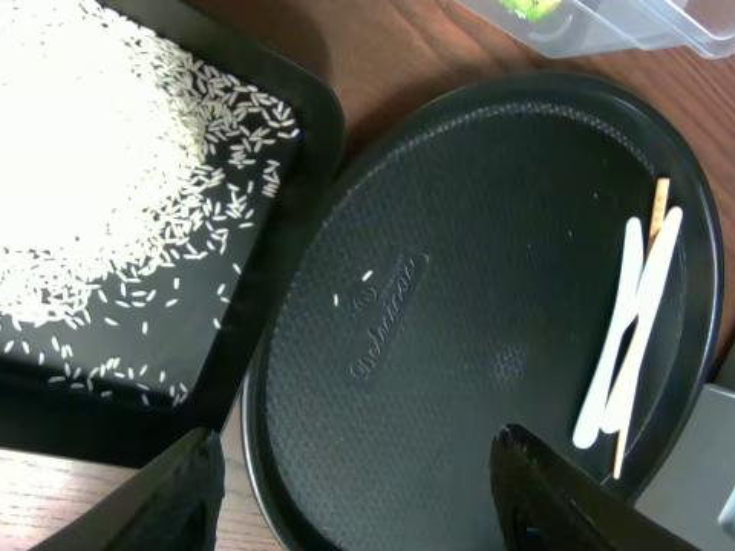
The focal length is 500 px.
Camera-to-spot at (532, 340) range?

33.8 cm.

How much more distant from the viewpoint is the spot at (671, 331) than the spot at (484, 291)?

7.8 cm.

depth check: the spot at (343, 204) beyond the spot at (438, 366)? Yes or no?

No.

Tell me how far into the scene the spot at (251, 380) sits, measured from the camera.

25.4 cm.

What's the camera's distance to the spot at (584, 340)?

35.6 cm.

How far apart are the spot at (532, 340) and the spot at (438, 366) in real space, point to point?

7.2 cm.

